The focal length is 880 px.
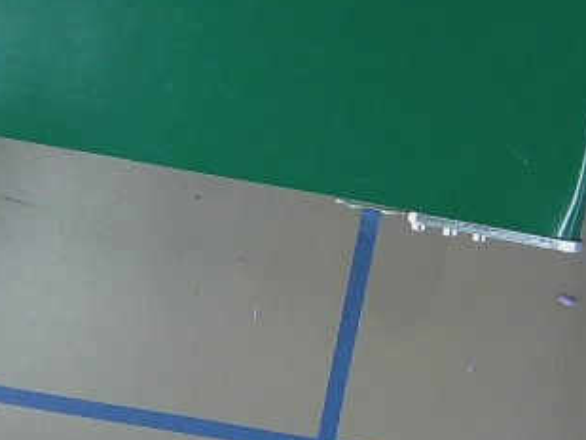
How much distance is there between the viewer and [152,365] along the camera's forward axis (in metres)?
0.48

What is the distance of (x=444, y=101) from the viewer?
38.2 centimetres

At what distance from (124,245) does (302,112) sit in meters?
0.14

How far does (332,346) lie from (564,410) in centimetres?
13.3

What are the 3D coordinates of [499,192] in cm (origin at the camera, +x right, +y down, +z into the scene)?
(9.2, -1.2, 38.9)

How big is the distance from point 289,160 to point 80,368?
0.19 meters

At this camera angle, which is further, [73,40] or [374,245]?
[374,245]

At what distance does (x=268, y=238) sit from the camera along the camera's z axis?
468 mm

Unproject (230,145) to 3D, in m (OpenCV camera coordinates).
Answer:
(-0.028, -0.033, 0.386)

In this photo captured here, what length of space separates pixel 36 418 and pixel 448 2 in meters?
0.32

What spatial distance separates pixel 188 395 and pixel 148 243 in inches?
3.47

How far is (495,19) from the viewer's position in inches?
14.76

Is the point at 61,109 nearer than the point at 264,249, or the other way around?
the point at 61,109

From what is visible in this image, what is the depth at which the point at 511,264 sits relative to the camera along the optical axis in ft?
1.54

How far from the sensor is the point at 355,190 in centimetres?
38.9

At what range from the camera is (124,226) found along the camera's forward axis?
469 millimetres

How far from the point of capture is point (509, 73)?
37.9 cm

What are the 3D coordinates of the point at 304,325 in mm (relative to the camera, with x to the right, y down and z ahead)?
(6, 57, 478)

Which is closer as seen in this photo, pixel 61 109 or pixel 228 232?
pixel 61 109

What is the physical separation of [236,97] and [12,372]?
0.22 m

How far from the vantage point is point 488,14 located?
0.37 metres
